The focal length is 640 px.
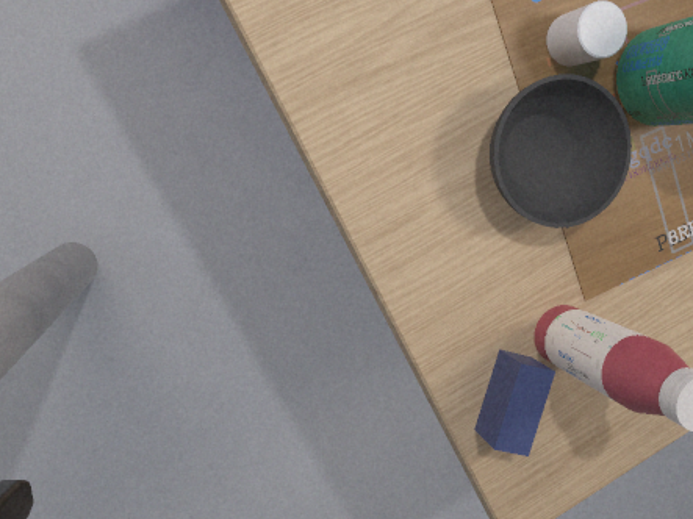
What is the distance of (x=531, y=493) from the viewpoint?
0.472 metres

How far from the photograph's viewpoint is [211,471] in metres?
1.357

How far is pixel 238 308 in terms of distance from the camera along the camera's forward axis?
4.318 feet

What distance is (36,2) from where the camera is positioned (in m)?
1.153

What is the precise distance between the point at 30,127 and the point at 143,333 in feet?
1.445

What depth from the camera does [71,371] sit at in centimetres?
126.5

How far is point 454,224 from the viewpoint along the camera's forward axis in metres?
0.427

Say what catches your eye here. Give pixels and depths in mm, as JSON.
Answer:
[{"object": "bowl", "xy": [560, 150], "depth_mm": 429}, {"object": "block", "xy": [513, 402], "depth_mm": 420}, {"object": "bottle", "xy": [629, 368], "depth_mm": 356}, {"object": "cylinder", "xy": [587, 33], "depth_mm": 383}]

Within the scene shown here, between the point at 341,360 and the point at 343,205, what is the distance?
100.4 cm

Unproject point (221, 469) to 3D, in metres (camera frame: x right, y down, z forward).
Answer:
(-0.263, 0.442, 1.361)

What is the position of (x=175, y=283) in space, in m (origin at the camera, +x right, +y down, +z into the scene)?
(-0.339, 0.048, 1.282)

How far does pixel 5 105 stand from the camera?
1168mm

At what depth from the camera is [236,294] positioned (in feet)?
4.301
